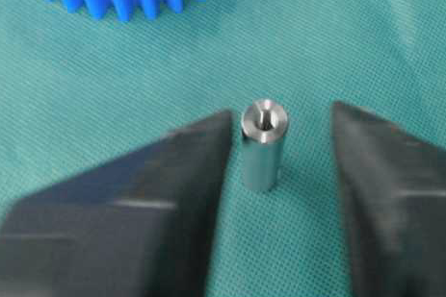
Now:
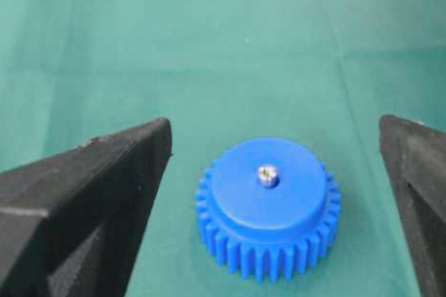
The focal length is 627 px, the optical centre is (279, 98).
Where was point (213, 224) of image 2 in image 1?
out of view
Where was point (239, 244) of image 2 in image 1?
out of view
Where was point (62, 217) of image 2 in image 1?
on the gripper
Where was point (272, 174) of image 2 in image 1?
out of view
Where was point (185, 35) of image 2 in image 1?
out of view
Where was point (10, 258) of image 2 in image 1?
on the gripper
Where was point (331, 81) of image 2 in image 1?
out of view
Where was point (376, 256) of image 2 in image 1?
out of view
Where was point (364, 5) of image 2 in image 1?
out of view
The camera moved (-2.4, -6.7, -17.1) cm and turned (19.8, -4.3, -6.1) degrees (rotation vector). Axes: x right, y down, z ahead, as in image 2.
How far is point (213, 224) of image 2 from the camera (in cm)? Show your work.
In image 1: out of view, so can't triangulate
Depth ≈ 36.9 cm
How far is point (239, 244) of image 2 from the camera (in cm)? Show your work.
In image 1: out of view, so can't triangulate
Depth ≈ 36.2 cm
